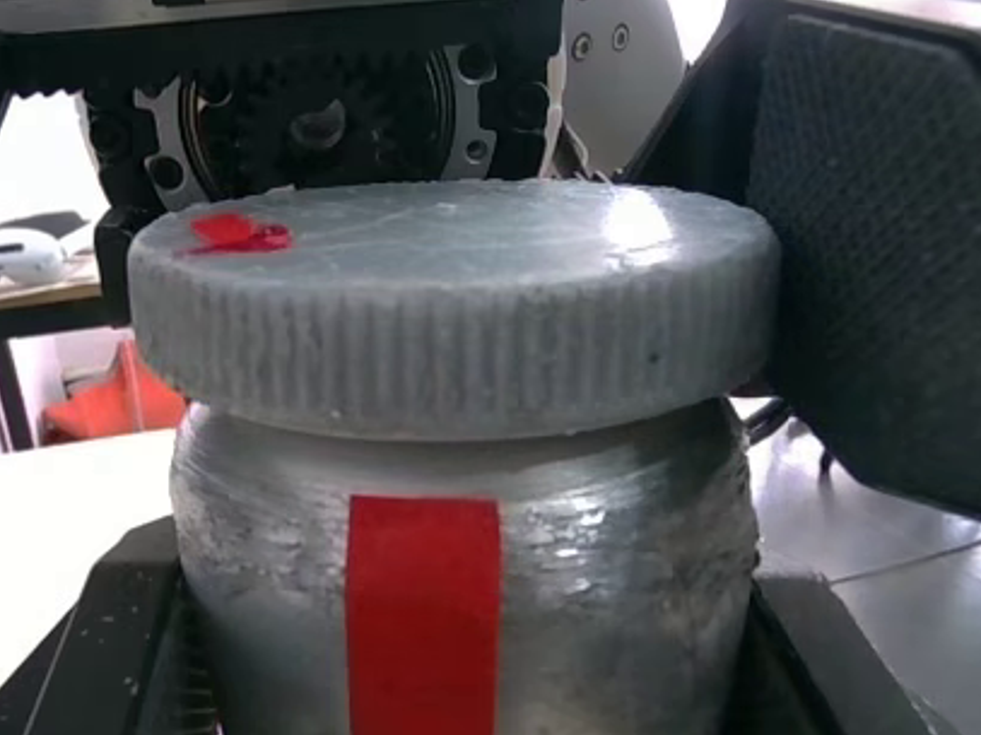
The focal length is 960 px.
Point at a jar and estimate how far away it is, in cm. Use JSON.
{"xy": [437, 716], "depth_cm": 6.4}
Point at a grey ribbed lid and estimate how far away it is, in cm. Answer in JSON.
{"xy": [447, 307], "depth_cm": 5.7}
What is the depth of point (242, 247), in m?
0.068
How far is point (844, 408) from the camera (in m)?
0.063
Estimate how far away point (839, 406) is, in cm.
6.4
